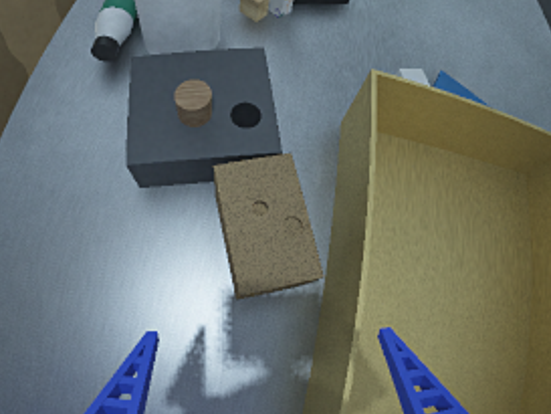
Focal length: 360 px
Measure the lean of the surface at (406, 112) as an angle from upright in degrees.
0
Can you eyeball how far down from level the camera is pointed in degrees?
71
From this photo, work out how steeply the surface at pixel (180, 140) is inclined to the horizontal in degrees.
0
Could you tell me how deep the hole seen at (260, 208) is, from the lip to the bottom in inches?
0.2
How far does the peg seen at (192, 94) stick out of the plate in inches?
1.1
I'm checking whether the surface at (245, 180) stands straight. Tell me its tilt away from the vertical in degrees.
90
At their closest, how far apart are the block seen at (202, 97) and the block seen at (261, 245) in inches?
0.3
